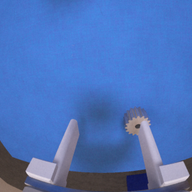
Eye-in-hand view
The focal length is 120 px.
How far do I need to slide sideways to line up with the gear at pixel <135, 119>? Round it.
right by 0.03 m
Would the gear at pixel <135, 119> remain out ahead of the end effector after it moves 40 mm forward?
no
